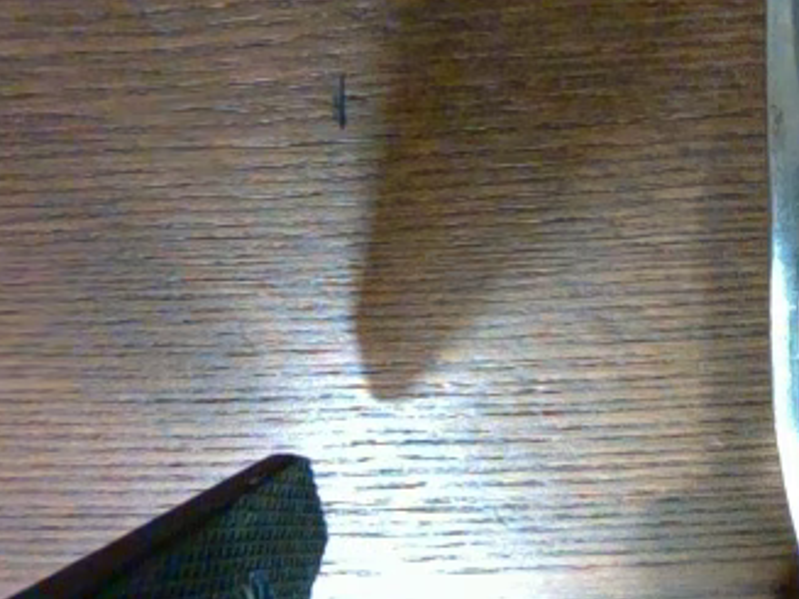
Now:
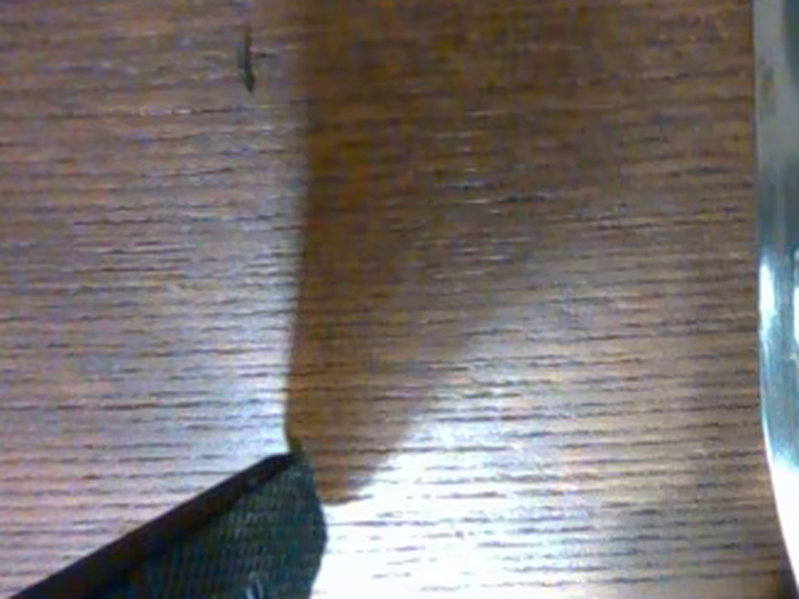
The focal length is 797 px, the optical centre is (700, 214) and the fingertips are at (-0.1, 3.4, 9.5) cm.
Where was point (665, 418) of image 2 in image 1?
[687, 413]
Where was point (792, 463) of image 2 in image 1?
out of view
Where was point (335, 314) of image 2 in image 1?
[403, 319]
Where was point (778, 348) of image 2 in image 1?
[786, 348]
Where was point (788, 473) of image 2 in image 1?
[795, 460]
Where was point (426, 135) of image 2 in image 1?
[489, 165]
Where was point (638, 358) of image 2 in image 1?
[665, 359]
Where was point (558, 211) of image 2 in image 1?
[599, 230]
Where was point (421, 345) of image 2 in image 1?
[476, 347]
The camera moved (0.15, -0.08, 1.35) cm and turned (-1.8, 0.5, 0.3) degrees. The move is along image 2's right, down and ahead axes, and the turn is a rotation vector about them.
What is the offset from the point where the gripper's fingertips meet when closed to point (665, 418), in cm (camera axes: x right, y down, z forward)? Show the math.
Same point in image 1: (687, 413)
Lens distortion: small
With the camera's turn undone = (687, 413) rotated by (1.8, -0.5, -0.3) degrees = (681, 387)
Parallax in y = 387 - 418 = -31 px
Pixels from centre = 387 - 214 = 173 px
Depth = (focal length × move down - pixels from centre × move ahead) / parallax = (797 × (-0.08) - 173 × 1.35) / (-31) = (-63.76 - 233.55) / (-31) = -297.31 / (-31) = 9.6 cm
Right of the camera = (x - centre x) × depth / focal length = (665 - 700) × 9.6 / 797 = -0.4 cm
Down from the camera = (y - centre y) × depth / focal length = (418 - 214) × 9.6 / 797 = 2.5 cm
From the fingertips = (right, down, depth) - fingertips = (-0.4, 2.5, 9.6) - (-0.1, 3.4, 9.5) = (-0.3, -0.9, 0.1) cm
Is that point where the fingertips would close? yes
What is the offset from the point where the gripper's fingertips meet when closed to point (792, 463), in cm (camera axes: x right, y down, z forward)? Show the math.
Same point in image 1: out of view, so can't triangulate
Depth ≈ 8.1 cm
Right of the camera = (x - centre x) × depth / focal length = (792 - 700) × 8.1 / 797 = 0.9 cm
Down from the camera = (y - centre y) × depth / focal length = (463 - 214) × 8.1 / 797 = 2.5 cm
From the fingertips = (right, down, depth) - fingertips = (0.9, 2.5, 8.1) - (-0.1, 3.4, 9.5) = (1.0, -0.9, -1.4) cm
Is that point where the fingertips would close? maybe
